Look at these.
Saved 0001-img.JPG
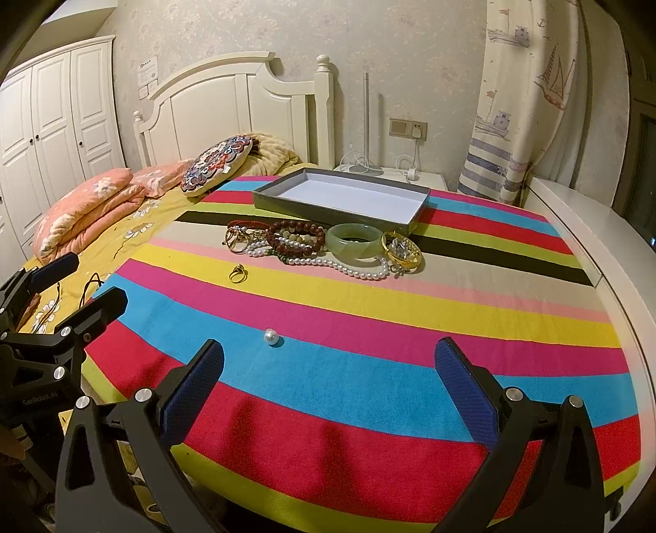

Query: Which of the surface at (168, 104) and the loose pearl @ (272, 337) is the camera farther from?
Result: the surface at (168, 104)
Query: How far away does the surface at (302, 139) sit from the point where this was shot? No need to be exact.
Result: 113 cm
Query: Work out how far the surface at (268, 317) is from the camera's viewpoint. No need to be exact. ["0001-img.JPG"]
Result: 25 cm
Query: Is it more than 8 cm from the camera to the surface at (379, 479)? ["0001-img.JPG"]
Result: yep
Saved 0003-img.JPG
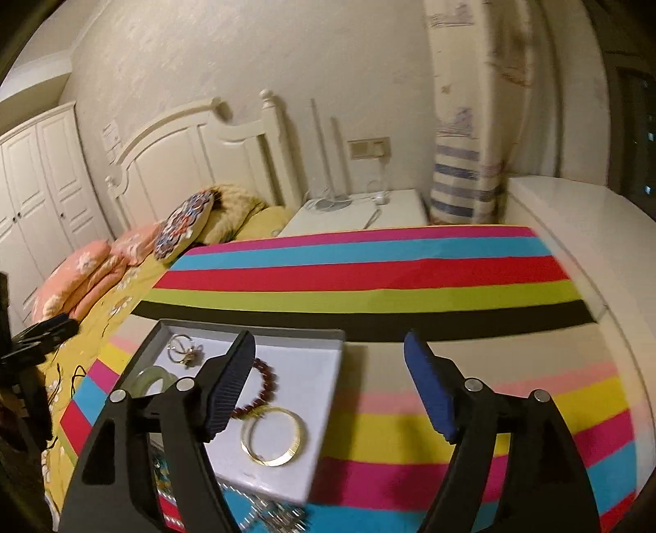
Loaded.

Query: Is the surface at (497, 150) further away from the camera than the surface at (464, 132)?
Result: nope
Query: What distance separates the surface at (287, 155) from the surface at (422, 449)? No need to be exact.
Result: 113 cm
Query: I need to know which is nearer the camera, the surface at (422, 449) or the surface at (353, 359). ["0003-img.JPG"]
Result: the surface at (422, 449)
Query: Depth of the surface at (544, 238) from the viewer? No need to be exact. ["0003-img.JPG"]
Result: 33 cm
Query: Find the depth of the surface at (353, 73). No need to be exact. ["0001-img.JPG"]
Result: 89 cm
